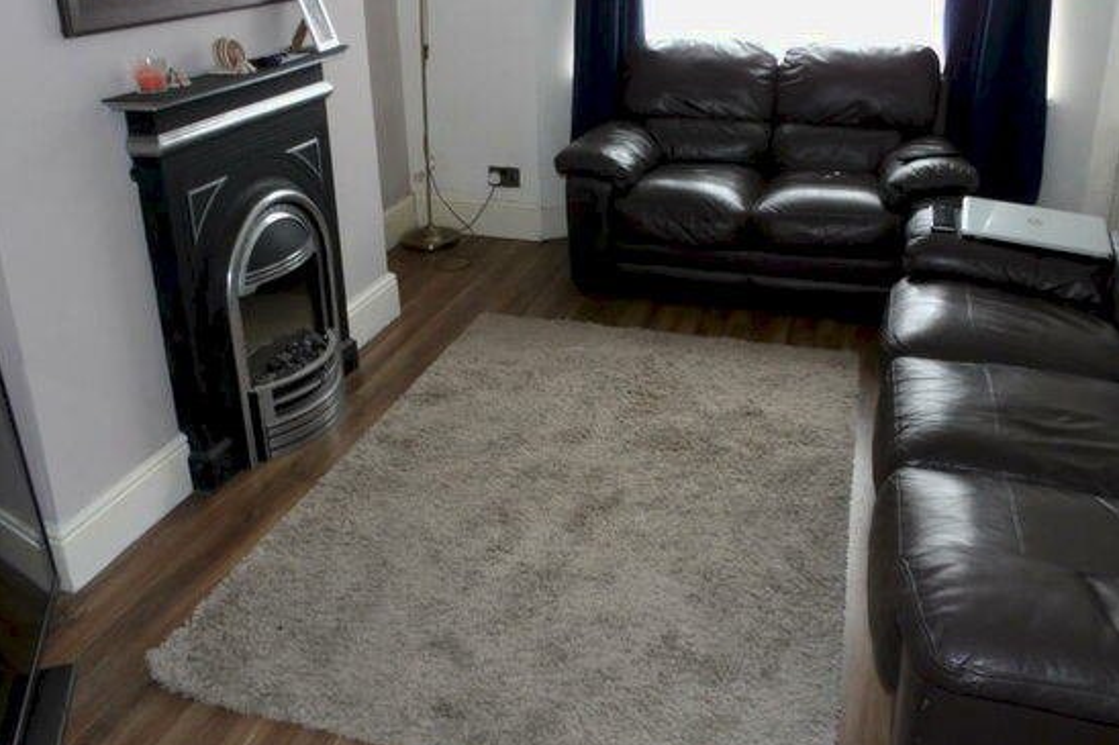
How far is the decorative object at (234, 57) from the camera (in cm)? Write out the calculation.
Opposite edges: (213, 59), (251, 59)
Actual size ≈ 9.6 cm
Size in pixels = 251 - 213 = 38 px
Focal length ≈ 990 px
Distance from the camera = focal length × actual size / size in pixels = 990 × 9.6 / 38 = 250.1 cm
